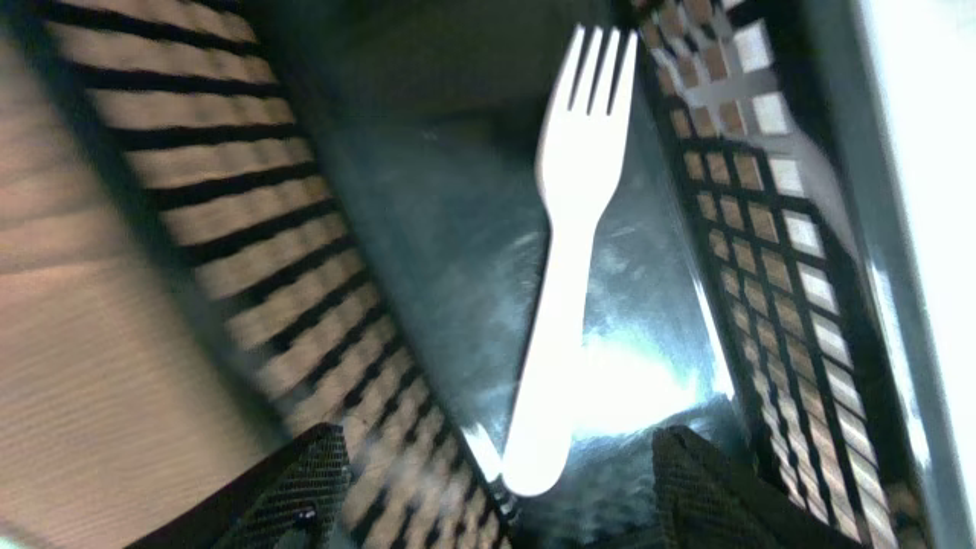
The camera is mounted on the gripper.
Operator: fingertips—the white fork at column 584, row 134 distance (millimetres)?
Robot: approx 105 millimeters
